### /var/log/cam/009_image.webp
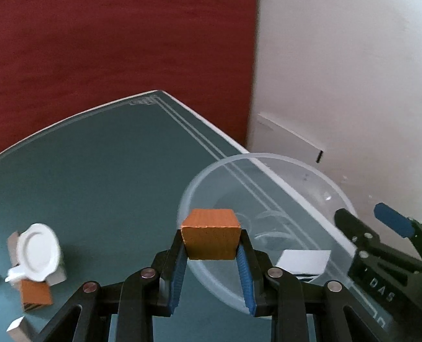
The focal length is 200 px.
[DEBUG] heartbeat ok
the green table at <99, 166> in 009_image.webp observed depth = 0.306 m
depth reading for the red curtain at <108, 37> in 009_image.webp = 0.441 m
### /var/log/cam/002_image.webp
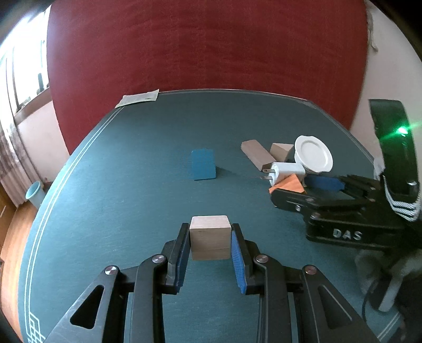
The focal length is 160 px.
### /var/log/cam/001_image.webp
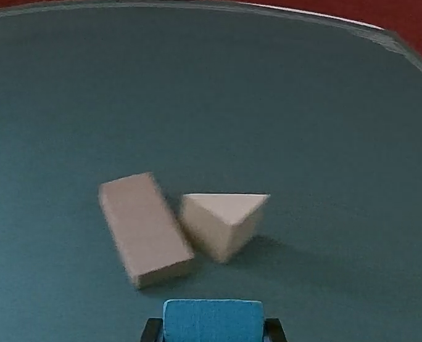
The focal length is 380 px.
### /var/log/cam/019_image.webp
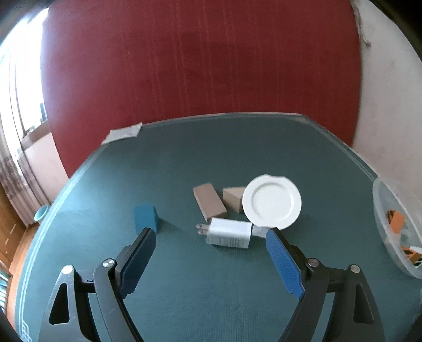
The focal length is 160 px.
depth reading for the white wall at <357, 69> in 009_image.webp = 0.487 m
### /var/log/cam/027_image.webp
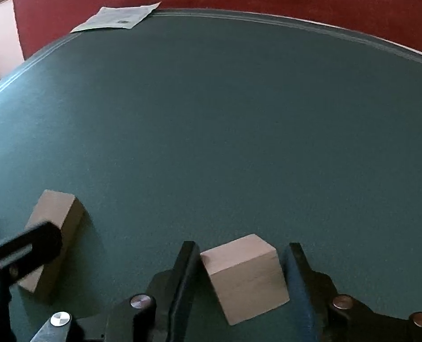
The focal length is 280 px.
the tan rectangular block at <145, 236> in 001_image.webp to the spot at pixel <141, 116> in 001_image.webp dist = 0.120 m
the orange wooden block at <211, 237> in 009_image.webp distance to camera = 0.102 m
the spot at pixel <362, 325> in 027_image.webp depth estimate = 0.062 m
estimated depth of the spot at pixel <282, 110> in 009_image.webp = 0.854 m
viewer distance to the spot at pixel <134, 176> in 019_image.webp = 0.293 m
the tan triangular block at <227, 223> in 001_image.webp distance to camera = 0.158 m
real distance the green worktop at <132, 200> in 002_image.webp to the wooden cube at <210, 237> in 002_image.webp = 0.118 m
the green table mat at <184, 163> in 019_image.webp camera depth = 0.309 m
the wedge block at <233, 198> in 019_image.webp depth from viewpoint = 0.196 m
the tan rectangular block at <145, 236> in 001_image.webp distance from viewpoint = 0.167 m
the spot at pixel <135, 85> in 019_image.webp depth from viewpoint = 0.465 m
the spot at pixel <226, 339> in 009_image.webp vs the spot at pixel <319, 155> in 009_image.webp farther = the spot at pixel <319, 155> in 009_image.webp
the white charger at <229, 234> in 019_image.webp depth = 0.158 m
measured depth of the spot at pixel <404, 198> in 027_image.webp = 0.156 m
